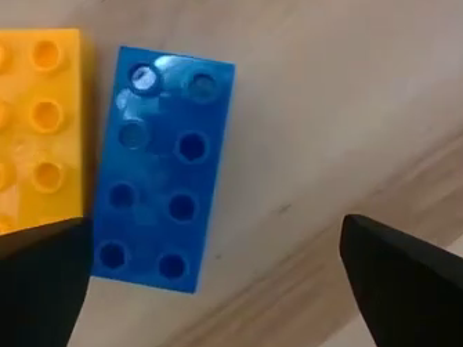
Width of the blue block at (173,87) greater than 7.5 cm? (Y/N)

N

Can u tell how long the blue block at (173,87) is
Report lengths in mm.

~66 mm

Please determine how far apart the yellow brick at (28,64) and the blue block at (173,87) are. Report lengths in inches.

~1.7 in

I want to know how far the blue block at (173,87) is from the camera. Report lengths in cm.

~12.6 cm

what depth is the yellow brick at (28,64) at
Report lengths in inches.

~5.2 in

